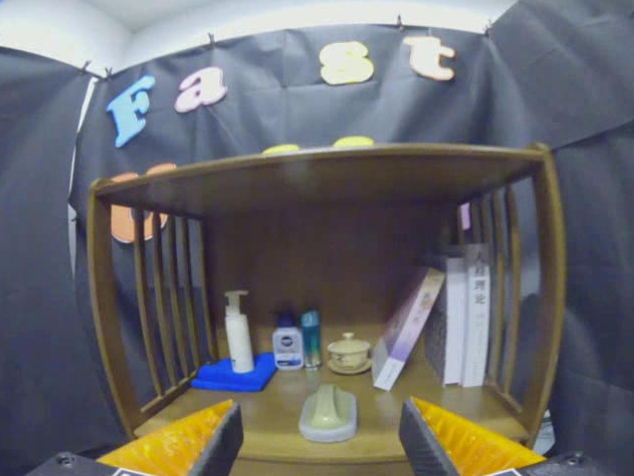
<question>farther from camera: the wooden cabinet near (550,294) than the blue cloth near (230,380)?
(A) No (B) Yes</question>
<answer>(A)</answer>
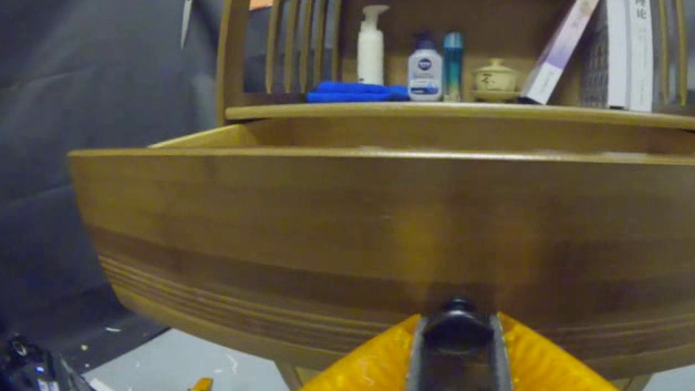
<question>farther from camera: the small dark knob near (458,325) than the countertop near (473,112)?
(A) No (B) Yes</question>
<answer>(A)</answer>
